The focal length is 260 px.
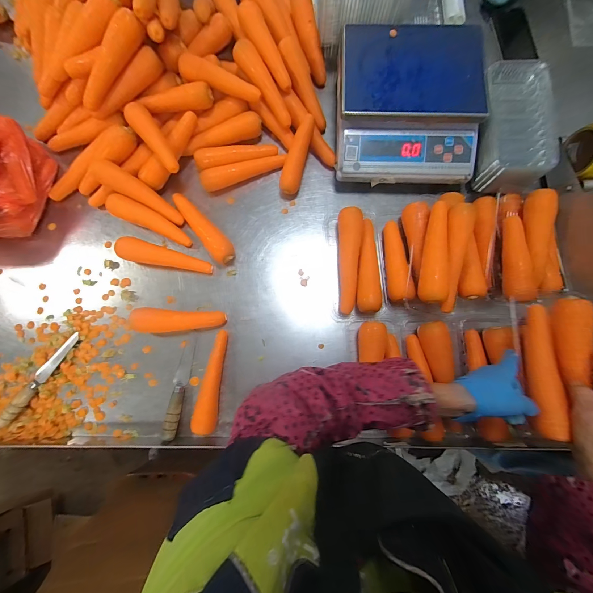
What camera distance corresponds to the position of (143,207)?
559mm

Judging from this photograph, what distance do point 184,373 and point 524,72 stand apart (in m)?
0.924

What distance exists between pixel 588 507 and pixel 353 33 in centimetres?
84.2

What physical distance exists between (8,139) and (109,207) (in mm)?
221

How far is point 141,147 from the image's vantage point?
563 millimetres

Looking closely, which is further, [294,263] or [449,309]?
[294,263]

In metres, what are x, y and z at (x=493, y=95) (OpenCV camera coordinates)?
(0.396, -0.404, 0.533)

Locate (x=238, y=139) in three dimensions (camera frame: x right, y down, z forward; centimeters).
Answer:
(-12.9, -34.9, 58.9)

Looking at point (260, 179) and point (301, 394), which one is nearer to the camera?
point (301, 394)

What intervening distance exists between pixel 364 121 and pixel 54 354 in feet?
2.530

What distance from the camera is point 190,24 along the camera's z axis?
0.572m

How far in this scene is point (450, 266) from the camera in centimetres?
48.0

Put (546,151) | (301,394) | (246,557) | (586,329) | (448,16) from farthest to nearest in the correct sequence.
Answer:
(448,16) > (546,151) > (586,329) > (301,394) > (246,557)

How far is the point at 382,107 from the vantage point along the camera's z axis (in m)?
0.501

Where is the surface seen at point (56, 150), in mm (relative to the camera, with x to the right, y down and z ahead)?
(-568, -345, 626)

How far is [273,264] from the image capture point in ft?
1.859

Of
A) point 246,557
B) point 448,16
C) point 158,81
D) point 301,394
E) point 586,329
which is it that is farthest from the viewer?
point 448,16

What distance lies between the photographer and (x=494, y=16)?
2.213ft

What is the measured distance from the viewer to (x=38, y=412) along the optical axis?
1.675 ft

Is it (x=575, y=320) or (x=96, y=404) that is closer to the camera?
(x=575, y=320)

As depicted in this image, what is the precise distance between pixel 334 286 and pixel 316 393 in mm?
273

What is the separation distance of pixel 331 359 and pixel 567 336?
36.1 cm

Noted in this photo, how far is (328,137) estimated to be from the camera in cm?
65.0
